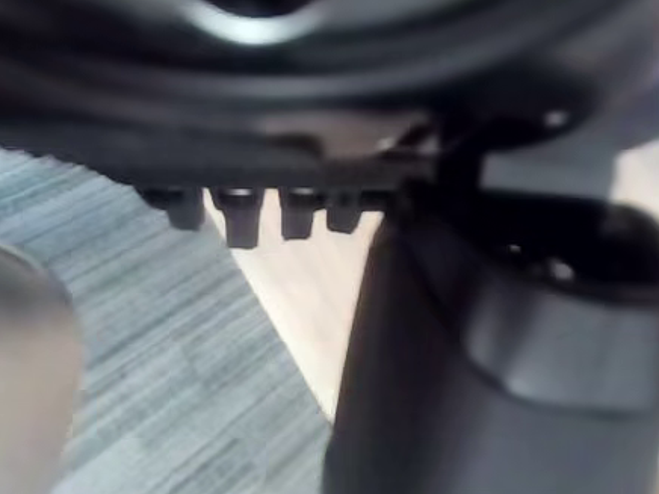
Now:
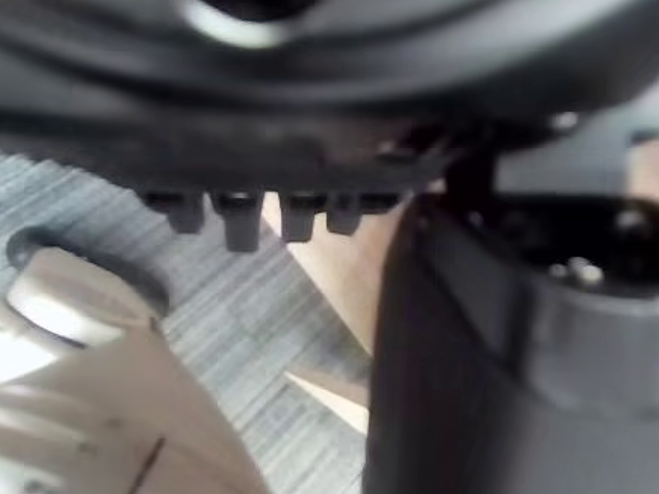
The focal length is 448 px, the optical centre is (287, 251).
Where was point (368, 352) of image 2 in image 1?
[325, 411]
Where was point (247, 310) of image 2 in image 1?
[202, 353]
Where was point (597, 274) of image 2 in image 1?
on the gripper
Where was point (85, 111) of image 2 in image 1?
on the gripper
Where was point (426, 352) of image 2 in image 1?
on the gripper
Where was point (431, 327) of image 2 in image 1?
on the gripper
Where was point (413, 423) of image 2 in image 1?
on the gripper
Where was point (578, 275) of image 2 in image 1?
on the gripper
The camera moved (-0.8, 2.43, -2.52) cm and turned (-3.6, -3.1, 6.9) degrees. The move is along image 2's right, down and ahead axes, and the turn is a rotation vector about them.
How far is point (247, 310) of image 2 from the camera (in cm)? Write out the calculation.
Match in image 1: (202, 353)
Lens distortion: small
Without the rotation = (202, 353) rotated by (3.6, 3.1, -6.9) degrees = (239, 331)
Shift in y = 331 - 310 = 21 px
Pixels from centre = 331 - 251 = 80 px
Depth = (focal length × move down - pixels from centre × move ahead) / shift = (448 × 2.43 - 80 × (-2.52)) / 21 = (1088.64 - (-201.6)) / 21 = 1290.24 / 21 = 61.4 cm
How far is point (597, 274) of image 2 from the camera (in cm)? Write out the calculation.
Match in image 1: it moves with the camera, so can't triangulate
Depth by eye ≈ 5.1 cm
